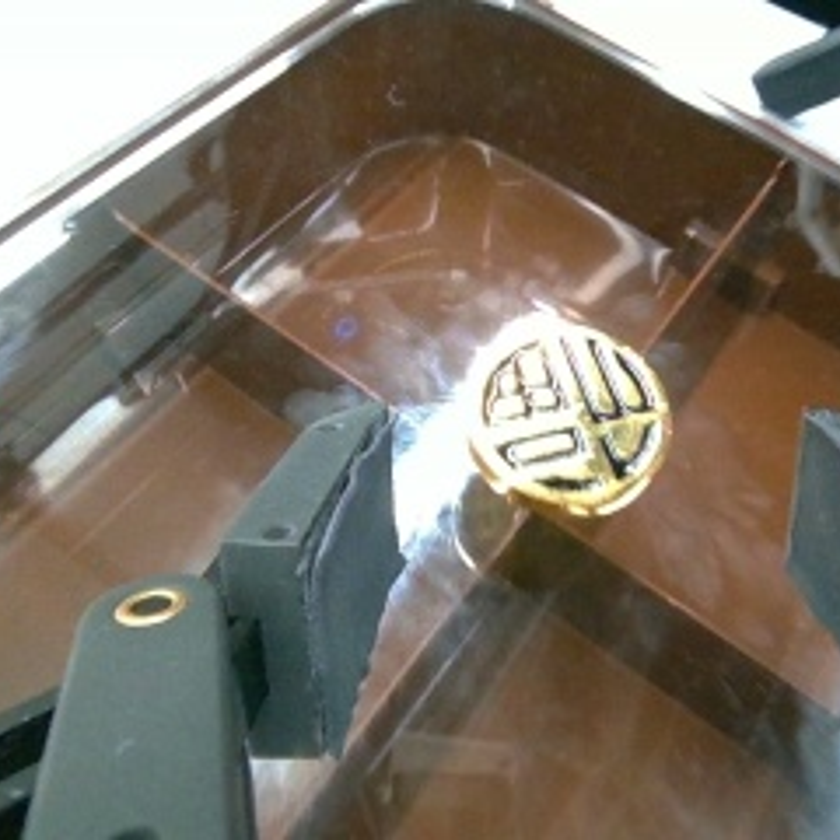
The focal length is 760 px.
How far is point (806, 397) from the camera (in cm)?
23.8
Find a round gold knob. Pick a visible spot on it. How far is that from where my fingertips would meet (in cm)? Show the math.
Where the fingertips would meet: at (593, 470), depth ≈ 11.4 cm
Round gold knob: at (568, 418), depth ≈ 12.3 cm
Ahead = object depth - fingertip depth = 12.3 - 11.4 = 0.9 cm
Right of the fingertips ≈ -0.3 cm
Down from the fingertips ≈ -0.8 cm
Straight-line distance = √(ahead² + right² + down²) = √(0.9² + (-0.3)² + (-0.8)²) = 1.2 cm
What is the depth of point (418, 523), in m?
0.202
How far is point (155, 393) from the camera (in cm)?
21.1
